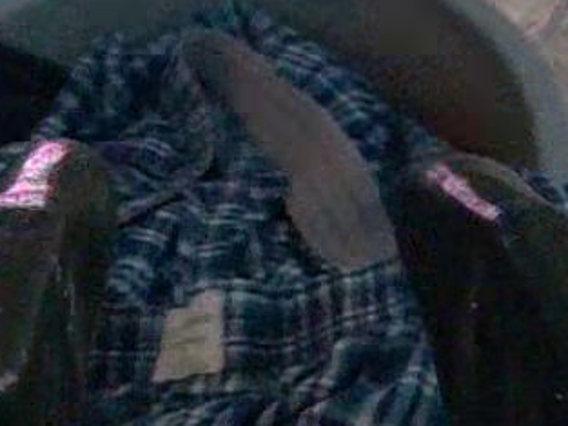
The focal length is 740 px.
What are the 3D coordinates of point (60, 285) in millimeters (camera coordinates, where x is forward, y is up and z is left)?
(71, -7, 22)

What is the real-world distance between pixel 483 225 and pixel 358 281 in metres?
0.162

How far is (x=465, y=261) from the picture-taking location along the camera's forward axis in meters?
0.085

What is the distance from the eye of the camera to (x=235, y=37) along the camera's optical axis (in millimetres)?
402

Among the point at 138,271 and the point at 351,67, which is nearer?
the point at 138,271

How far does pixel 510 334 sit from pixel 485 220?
1.2cm

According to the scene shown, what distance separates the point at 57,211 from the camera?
0.075 meters

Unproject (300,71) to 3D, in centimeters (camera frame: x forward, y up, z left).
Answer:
(35.8, 6.9, -0.8)

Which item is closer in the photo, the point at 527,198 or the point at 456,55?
the point at 527,198

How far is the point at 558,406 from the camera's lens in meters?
0.067

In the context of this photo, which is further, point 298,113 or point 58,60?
point 58,60

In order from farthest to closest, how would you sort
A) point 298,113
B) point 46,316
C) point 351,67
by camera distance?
point 351,67 → point 298,113 → point 46,316

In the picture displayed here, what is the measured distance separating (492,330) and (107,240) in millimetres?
50

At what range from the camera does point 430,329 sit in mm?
99

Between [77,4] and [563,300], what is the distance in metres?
0.393

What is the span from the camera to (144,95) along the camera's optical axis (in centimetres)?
39.0

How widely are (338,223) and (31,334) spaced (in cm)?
21.2

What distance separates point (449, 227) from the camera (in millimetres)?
89

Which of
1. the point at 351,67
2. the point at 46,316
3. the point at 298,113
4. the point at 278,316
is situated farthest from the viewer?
the point at 351,67

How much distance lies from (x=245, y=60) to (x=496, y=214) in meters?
0.289

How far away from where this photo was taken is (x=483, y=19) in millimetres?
321

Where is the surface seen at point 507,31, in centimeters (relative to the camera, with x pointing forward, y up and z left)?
(31.2, 7.6, -9.3)

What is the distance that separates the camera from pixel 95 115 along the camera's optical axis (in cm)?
38.9
